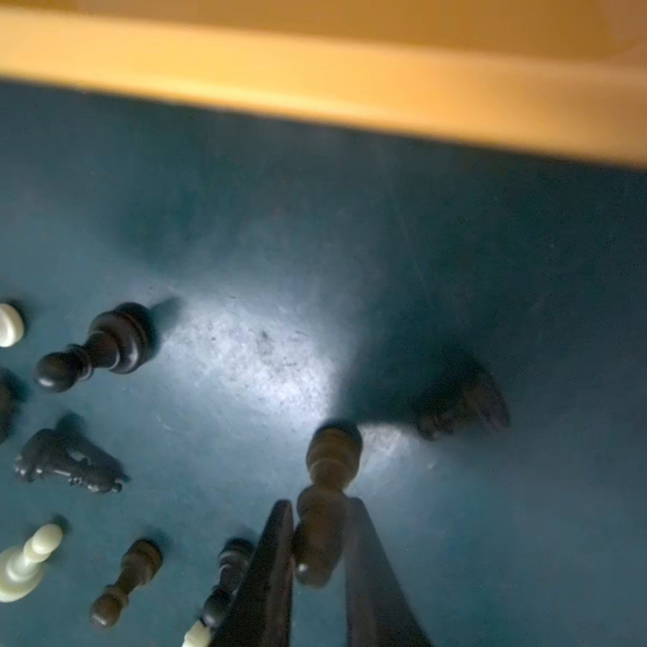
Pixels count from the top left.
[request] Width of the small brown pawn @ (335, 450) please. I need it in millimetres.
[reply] About 13 mm
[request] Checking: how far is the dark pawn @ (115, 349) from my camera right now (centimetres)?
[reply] About 12.0 cm
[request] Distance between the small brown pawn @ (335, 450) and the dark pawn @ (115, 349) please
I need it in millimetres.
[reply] About 78 mm
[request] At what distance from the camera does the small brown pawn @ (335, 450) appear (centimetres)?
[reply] About 11.3 cm
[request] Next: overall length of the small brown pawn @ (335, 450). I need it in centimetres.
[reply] About 4.4 cm
